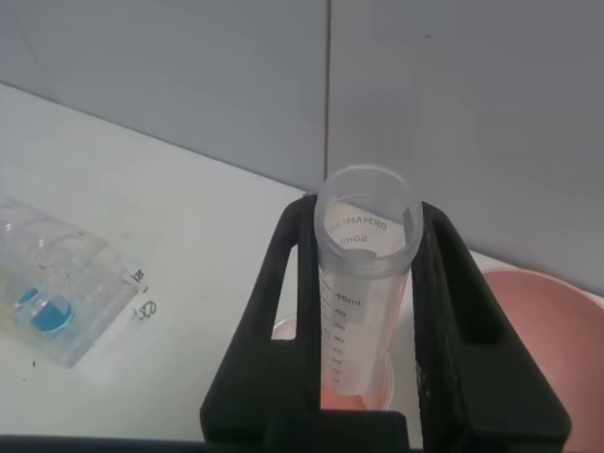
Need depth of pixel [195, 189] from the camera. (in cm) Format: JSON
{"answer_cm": 46.4}
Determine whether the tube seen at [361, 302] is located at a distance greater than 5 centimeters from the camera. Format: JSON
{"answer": true}
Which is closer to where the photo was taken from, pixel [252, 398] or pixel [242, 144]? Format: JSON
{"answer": "pixel [252, 398]"}
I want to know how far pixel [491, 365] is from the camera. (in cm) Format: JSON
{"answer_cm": 7.3}
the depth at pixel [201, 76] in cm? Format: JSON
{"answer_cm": 40.8}
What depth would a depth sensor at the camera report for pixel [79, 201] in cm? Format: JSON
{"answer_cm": 46.0}
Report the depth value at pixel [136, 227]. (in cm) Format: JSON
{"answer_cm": 43.1}
